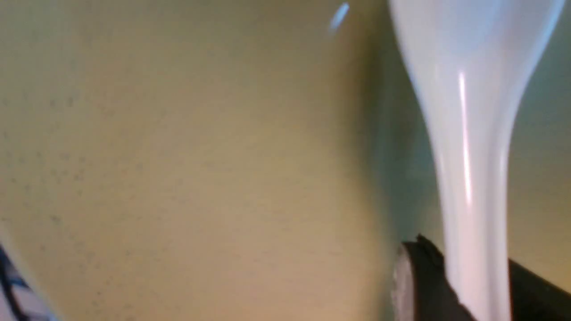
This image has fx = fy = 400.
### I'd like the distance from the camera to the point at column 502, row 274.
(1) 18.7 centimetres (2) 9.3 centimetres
2

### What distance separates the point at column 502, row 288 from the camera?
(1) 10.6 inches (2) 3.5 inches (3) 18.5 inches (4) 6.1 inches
2

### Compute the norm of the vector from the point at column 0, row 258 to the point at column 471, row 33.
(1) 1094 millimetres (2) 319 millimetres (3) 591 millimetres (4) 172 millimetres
4

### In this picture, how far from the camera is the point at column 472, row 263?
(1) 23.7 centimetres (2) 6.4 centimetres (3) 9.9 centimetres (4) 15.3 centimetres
3

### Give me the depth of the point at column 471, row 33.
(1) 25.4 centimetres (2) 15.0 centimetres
2

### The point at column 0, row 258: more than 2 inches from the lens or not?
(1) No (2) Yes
2

